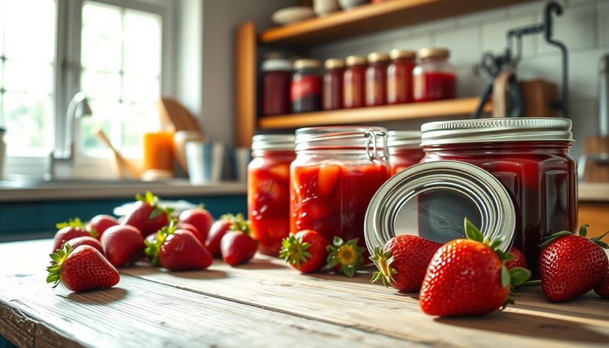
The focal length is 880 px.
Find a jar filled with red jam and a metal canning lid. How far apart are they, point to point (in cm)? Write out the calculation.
Jar filled with red jam: at (517, 169), depth ≈ 56.0 cm
Metal canning lid: at (439, 204), depth ≈ 58.4 cm
Difference across the image ≈ 5.2 cm
Depth difference = 58.4 - 56.0 = 2.4 cm
Total distance = √(difference across the image² + depth difference²) = √(5.2² + 2.4²) = 5.7 cm
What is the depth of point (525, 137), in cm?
55.8
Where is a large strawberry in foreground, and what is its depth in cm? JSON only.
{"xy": [468, 277], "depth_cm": 47.3}
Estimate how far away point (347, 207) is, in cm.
64.3
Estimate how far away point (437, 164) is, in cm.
57.1
